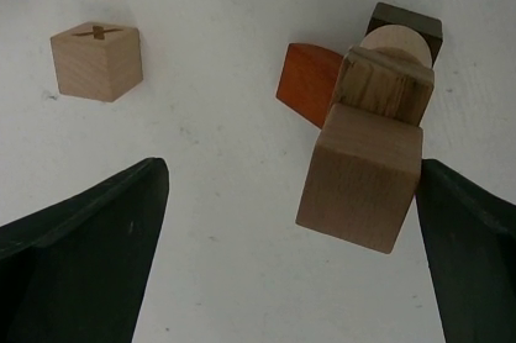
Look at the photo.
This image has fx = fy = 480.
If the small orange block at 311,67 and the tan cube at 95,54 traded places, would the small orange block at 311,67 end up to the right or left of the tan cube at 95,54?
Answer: left
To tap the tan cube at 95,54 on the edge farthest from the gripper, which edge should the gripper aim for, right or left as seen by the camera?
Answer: left
